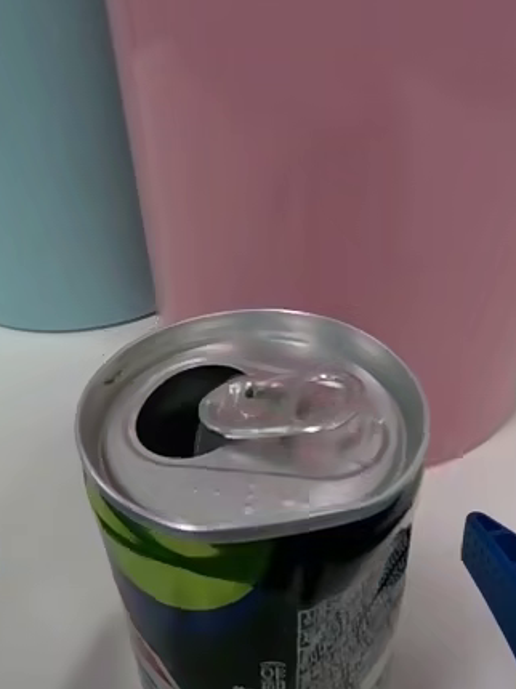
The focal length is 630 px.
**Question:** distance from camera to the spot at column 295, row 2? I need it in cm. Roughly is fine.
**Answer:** 14 cm

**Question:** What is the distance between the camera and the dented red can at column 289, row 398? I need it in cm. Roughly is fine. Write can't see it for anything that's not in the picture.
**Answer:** can't see it

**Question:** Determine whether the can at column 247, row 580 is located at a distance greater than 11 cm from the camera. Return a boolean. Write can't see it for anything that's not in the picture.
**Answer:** False

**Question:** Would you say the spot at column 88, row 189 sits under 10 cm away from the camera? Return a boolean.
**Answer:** False

